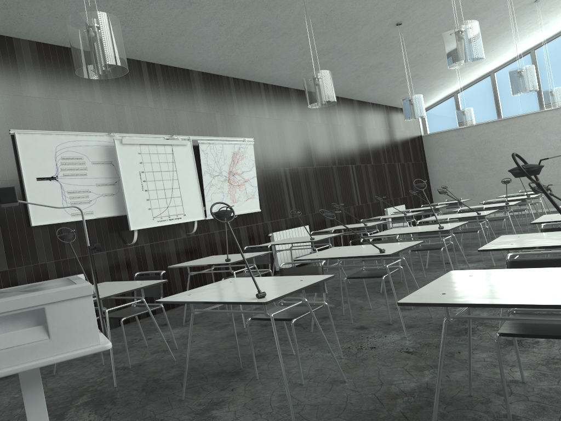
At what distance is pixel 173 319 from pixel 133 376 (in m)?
1.91

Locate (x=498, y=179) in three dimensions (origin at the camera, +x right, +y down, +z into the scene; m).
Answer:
(5.81, -0.82, 12.93)

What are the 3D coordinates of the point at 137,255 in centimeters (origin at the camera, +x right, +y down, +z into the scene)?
(-174, 54, 591)

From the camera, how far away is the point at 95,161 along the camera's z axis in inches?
220

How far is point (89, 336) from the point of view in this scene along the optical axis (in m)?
1.97

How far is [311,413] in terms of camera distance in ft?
8.65

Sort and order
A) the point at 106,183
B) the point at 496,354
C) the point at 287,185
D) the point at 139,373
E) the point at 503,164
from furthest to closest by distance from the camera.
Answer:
1. the point at 503,164
2. the point at 287,185
3. the point at 106,183
4. the point at 139,373
5. the point at 496,354

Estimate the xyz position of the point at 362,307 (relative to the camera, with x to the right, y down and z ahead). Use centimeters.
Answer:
(82, 97, 486)

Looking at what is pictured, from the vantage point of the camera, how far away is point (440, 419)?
237 cm

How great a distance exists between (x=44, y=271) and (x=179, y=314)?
62.8 inches

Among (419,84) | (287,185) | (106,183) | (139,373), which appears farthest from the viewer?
(419,84)

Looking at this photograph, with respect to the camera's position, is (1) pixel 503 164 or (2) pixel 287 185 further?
(1) pixel 503 164

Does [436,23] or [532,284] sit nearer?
[532,284]

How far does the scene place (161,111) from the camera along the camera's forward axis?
257 inches

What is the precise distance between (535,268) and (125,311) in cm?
324

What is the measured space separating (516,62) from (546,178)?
10.3 feet

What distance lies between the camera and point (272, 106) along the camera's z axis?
335 inches

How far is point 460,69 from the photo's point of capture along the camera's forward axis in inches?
467

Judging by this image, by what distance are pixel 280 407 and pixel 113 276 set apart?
3461 mm

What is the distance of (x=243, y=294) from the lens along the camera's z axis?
279 centimetres

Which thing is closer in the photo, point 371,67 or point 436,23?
point 436,23

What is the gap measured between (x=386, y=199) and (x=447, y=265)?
16.9 ft

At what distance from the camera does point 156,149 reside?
239 inches
